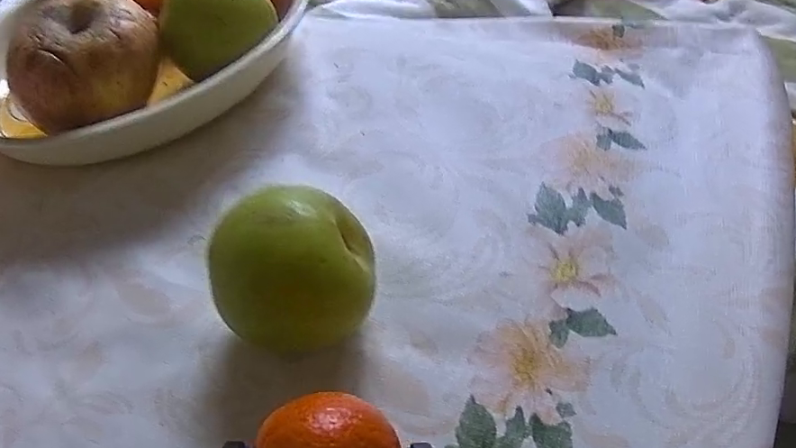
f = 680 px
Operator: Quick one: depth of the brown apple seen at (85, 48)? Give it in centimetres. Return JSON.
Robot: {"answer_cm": 24.9}
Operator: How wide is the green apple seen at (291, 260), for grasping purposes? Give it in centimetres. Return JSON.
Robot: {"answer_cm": 4.9}
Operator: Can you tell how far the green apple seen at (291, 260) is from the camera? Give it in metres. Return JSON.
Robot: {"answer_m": 0.187}
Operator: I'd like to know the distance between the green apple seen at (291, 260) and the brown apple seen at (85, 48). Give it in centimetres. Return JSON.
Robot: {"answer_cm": 14.1}
